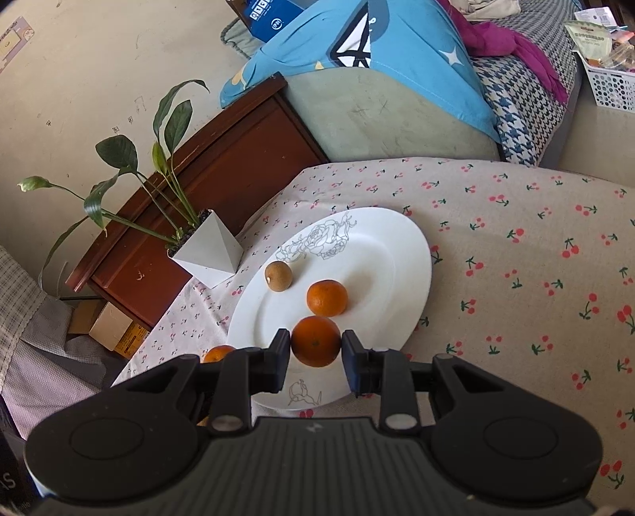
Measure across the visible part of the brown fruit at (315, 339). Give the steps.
Actual span: about 2.4 cm
Opposite edges: (315, 316), (315, 366)
Apparent span = 366 - 316 = 50 px
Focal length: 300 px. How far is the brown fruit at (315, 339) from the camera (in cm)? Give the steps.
Depth = focal length * actual span / apparent span = 300 * 2.4 / 50 = 14.4 cm
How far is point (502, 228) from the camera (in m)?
0.189
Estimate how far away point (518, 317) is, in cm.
14.6
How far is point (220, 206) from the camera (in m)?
0.462
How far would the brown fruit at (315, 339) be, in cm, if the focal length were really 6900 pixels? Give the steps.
Depth = focal length * actual span / apparent span = 6900 * 2.4 / 50 = 331.2 cm
